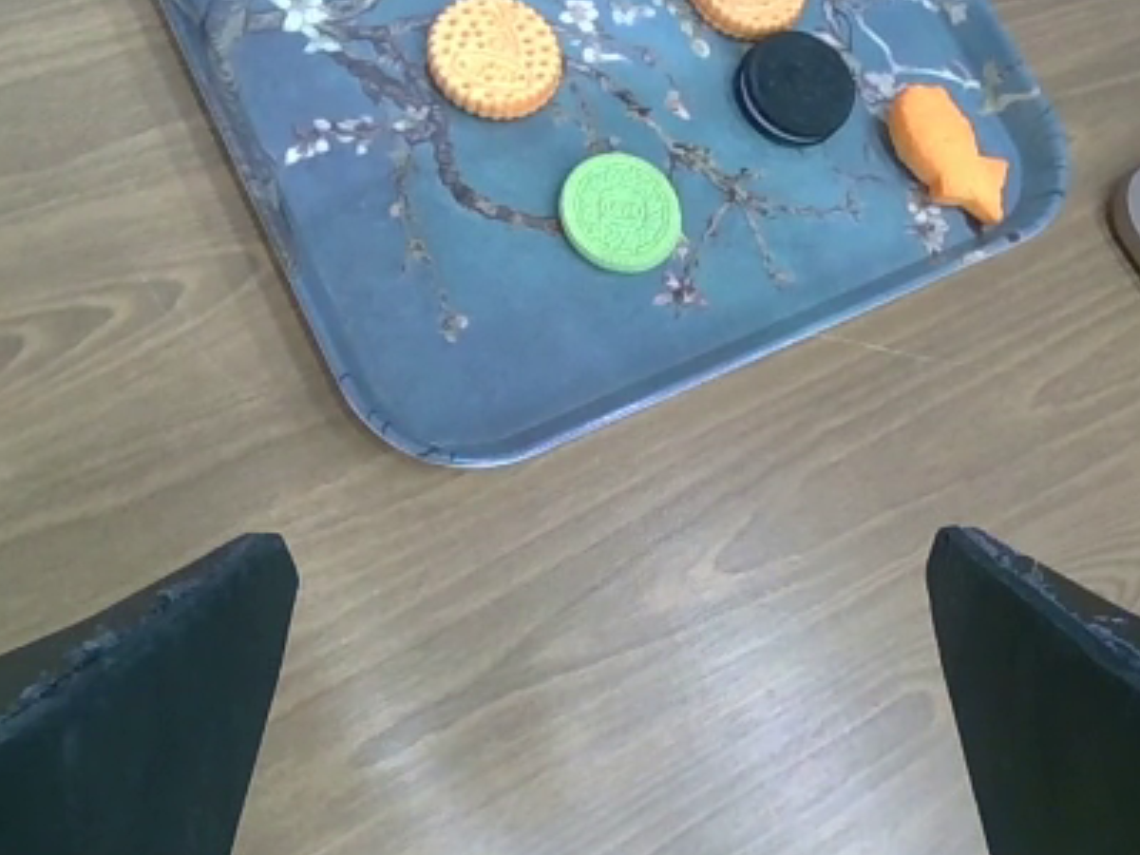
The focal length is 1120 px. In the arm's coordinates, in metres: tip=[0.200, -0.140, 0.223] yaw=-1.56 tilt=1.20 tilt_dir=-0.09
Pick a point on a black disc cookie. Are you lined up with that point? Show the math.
Black disc cookie: pixel (796, 89)
Where the gripper would land if lowered vertically: (453, 688)
Gap right in the image ≈ 0.120 m
Gap up in the image ≈ 0.225 m
Image right, in the arm's axes = (cos(yaw), sin(yaw)) = (cos(-1.56), sin(-1.56)) = (0.011, -1.000)
Image up, in the arm's axes = (-sin(yaw), cos(yaw)) = (1.000, 0.011)
Move = gap right * image right + gap up * image up = 0.120 * (0.011, -1.000) + 0.225 * (1.000, 0.011) = (0.226, -0.118) m
Goal = tip + move = (0.200, -0.140) + (0.226, -0.118) = (0.426, -0.258) m
Distance to move = sqrt(0.226^2 + (-0.118)^2) = 0.255 m
Lined up (within 0.02 m)? 0.255 >= 0.02, so no
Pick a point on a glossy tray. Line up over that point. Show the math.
Glossy tray: pixel (474, 340)
Where the gripper would land if lowered vertically: (453, 688)
Gap right in the image ≈ 0.002 m
Gap up in the image ≈ 0.116 m
Image right, in the arm's axes = (cos(yaw), sin(yaw)) = (cos(-1.56), sin(-1.56)) = (0.011, -1.000)
Image up, in the arm's axes = (-sin(yaw), cos(yaw)) = (1.000, 0.011)
Move = gap right * image right + gap up * image up = 0.002 * (0.011, -1.000) + 0.116 * (1.000, 0.011) = (0.116, -0.001) m
Goal = tip + move = (0.200, -0.140) + (0.116, -0.001) = (0.316, -0.141) m
Distance to move = sqrt(0.116^2 + (-0.001)^2) = 0.116 m
Already lined up (within 0.02 m)? 0.116 >= 0.02, so no
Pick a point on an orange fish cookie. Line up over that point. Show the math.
Orange fish cookie: pixel (930, 132)
Where the gripper would land if lowered vertically: (453, 688)
Gap right in the image ≈ 0.174 m
Gap up in the image ≈ 0.211 m
Image right, in the arm's axes = (cos(yaw), sin(yaw)) = (cos(-1.56), sin(-1.56)) = (0.011, -1.000)
Image up, in the arm's axes = (-sin(yaw), cos(yaw)) = (1.000, 0.011)
Move = gap right * image right + gap up * image up = 0.174 * (0.011, -1.000) + 0.211 * (1.000, 0.011) = (0.213, -0.172) m
Goal = tip + move = (0.200, -0.140) + (0.213, -0.172) = (0.413, -0.312) m
Distance to move = sqrt(0.213^2 + (-0.172)^2) = 0.274 m
Already lined up (within 0.02 m)? 0.274 >= 0.02, so no
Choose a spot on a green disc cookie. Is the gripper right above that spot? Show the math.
Green disc cookie: pixel (619, 206)
Where the gripper would land if lowered vertically: (453, 688)
Gap right in the image ≈ 0.051 m
Gap up in the image ≈ 0.168 m
Image right, in the arm's axes = (cos(yaw), sin(yaw)) = (cos(-1.56), sin(-1.56)) = (0.011, -1.000)
Image up, in the arm's axes = (-sin(yaw), cos(yaw)) = (1.000, 0.011)
Move = gap right * image right + gap up * image up = 0.051 * (0.011, -1.000) + 0.168 * (1.000, 0.011) = (0.169, -0.049) m
Goal = tip + move = (0.200, -0.140) + (0.169, -0.049) = (0.369, -0.189) m
Distance to move = sqrt(0.169^2 + (-0.049)^2) = 0.176 m
Lined up (within 0.02 m)? 0.176 >= 0.02, so no
